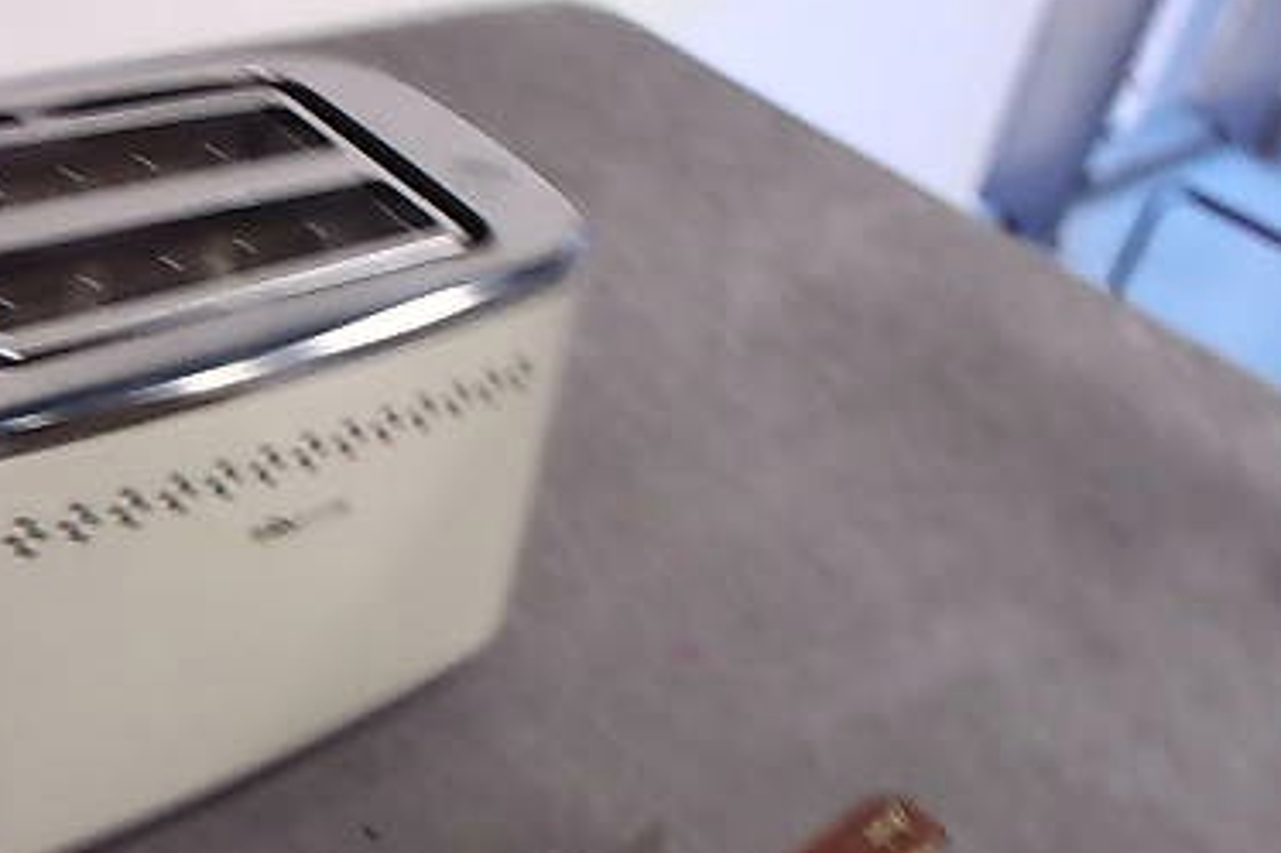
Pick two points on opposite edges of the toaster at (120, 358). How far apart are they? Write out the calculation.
True span ≈ 22.1 cm
Edge pixels: (65, 81), (207, 789)
Span in pixels = √((207 - 65)² + (789 - 81)²) = 722 px
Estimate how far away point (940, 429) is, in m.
0.78
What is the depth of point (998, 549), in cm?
71.2
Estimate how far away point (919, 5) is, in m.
1.52
